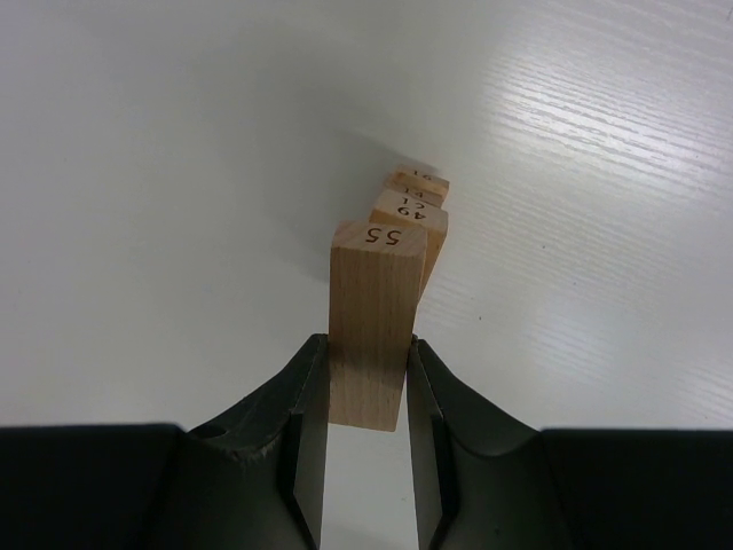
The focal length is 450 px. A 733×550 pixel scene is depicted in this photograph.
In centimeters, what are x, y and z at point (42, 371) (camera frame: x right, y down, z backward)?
(-24.0, 6.6, -32.3)

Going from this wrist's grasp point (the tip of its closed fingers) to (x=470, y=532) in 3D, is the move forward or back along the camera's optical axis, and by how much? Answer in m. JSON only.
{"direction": "back", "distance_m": 0.091}

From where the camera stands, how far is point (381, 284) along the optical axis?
0.396ft

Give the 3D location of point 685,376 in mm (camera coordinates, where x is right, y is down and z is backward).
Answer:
(167, 52, -240)

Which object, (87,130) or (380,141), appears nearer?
(380,141)

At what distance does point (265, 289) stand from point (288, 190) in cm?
6.1

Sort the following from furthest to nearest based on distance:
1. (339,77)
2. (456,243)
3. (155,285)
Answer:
(155,285) → (456,243) → (339,77)

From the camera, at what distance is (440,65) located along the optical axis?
0.20m

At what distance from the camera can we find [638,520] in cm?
2.9

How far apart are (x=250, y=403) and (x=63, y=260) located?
25.5 centimetres

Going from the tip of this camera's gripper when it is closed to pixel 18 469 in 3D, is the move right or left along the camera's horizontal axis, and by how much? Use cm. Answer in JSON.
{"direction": "left", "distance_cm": 2.3}

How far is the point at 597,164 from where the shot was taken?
0.20 m

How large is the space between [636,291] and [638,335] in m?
0.03

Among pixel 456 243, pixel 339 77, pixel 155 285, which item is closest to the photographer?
pixel 339 77

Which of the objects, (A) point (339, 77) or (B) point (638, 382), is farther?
(B) point (638, 382)

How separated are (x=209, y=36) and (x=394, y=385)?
0.18 m

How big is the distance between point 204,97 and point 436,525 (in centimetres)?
21.6

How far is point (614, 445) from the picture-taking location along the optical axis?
0.03m

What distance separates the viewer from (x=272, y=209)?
238mm

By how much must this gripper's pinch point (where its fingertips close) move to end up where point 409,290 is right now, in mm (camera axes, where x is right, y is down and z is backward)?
(12, -19, 28)

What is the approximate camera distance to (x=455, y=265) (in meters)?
0.23

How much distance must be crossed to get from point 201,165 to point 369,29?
10.8 centimetres

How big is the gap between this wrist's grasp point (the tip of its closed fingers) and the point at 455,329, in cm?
11.3

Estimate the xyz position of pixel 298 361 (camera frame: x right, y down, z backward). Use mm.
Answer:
(-19, 21, -115)

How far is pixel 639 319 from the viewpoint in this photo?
0.23 meters

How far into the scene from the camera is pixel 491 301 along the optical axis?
0.24 metres
